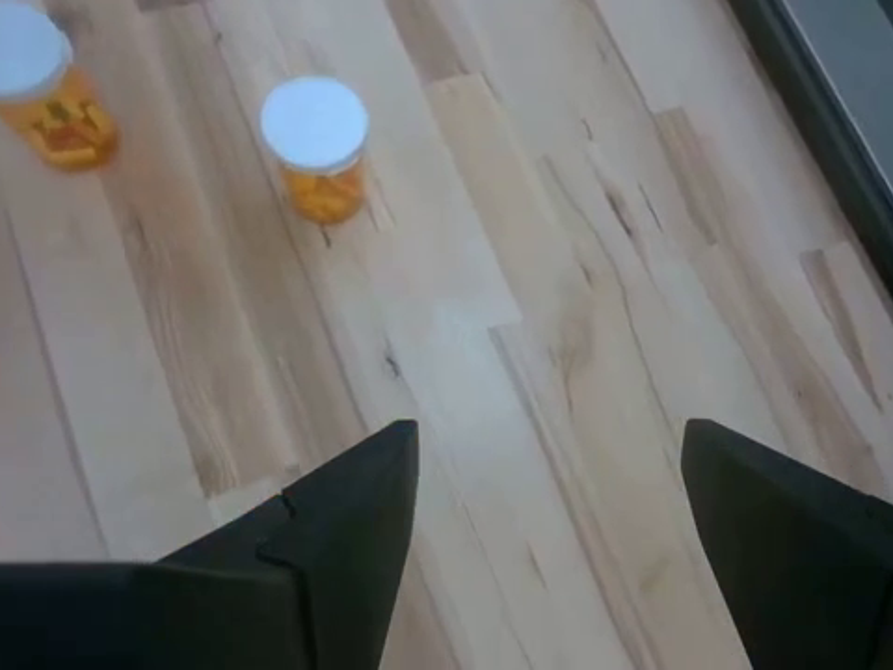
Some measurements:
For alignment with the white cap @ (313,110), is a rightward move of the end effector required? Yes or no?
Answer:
No
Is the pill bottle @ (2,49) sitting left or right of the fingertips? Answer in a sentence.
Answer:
Compared with the jaws, the pill bottle @ (2,49) is off to the left.
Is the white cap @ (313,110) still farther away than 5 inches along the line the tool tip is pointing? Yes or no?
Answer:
Yes
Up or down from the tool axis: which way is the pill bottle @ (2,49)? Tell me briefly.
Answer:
Shift up.
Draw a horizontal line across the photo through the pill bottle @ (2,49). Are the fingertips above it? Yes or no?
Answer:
No.
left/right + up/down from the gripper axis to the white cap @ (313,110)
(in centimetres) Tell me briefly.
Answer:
Shift 8.9 centimetres left and 5.7 centimetres up.
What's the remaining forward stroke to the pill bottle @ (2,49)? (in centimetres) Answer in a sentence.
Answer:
Counting only the direction the gripper points, the pill bottle @ (2,49) is ahead of the jaw tips by 17.1 centimetres.
